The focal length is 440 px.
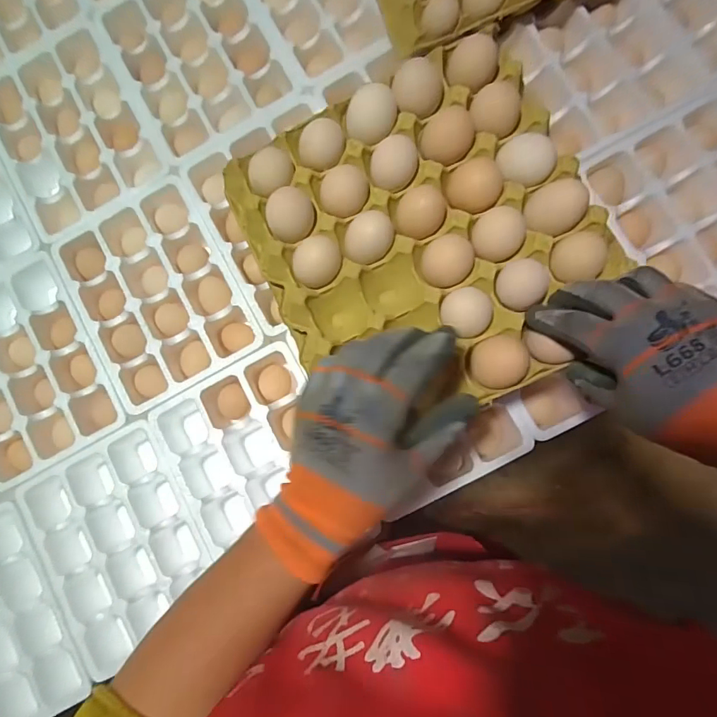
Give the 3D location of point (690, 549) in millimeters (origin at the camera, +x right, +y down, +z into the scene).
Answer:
(834, 493, 1159)

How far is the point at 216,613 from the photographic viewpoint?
0.25m

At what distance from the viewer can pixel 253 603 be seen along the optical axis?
25.7 centimetres

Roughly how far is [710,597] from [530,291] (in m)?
1.22

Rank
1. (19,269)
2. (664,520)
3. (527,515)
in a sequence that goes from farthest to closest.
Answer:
1. (527,515)
2. (664,520)
3. (19,269)

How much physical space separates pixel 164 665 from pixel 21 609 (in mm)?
349

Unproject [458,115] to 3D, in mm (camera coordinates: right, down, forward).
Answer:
(81, -202, 398)

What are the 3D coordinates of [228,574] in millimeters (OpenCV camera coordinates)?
(-85, 140, 264)

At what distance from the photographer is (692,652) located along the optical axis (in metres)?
0.20

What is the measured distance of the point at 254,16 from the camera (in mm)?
553

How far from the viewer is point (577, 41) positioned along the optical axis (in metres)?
0.58

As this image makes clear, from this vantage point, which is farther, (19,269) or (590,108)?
(590,108)

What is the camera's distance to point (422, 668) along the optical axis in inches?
8.58

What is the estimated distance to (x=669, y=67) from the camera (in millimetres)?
576

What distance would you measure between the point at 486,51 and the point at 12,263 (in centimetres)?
55.4

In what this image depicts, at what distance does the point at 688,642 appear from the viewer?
0.696 feet

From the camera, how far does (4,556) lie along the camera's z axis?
45.5 cm

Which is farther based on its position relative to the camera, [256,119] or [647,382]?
[256,119]

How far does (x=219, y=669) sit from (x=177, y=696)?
26 mm

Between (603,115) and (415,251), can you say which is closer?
(415,251)

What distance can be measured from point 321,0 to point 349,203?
0.35m

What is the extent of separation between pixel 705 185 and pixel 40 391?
806mm

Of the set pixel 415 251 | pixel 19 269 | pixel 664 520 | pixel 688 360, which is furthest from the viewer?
pixel 664 520
